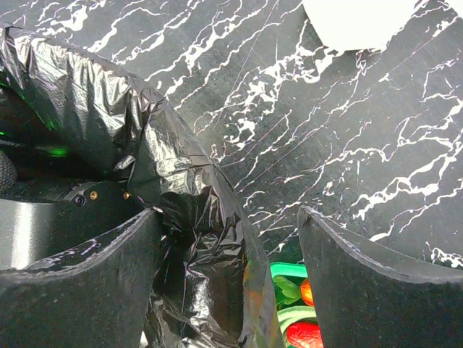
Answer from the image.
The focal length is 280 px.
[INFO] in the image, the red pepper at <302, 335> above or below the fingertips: below
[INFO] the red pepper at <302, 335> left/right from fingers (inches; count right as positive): 3
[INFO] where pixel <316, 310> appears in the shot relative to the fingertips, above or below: below
